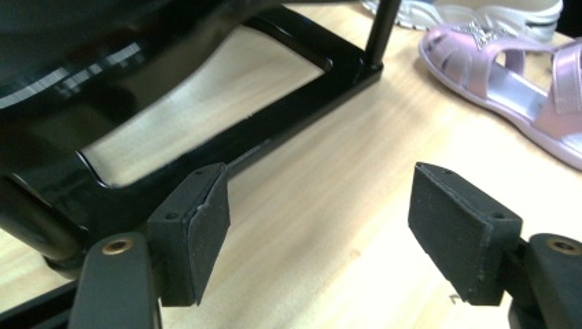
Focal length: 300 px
Camera distance of point (164, 181)? -> It's 17.1cm away.
For this image, determine the depth of point (58, 169). -> That's 17.1cm.
Could you work out the distance between point (183, 204) and point (195, 91)? -> It comes to 18.1cm.
Tell me by how much point (80, 221) is farther from the camera than point (183, 204). -> Just about 7.8cm.
what is distance of point (390, 258) to the camera -> Its depth is about 16.8cm.
What's the depth of point (279, 199) in this frame? -> 18.4cm from the camera.
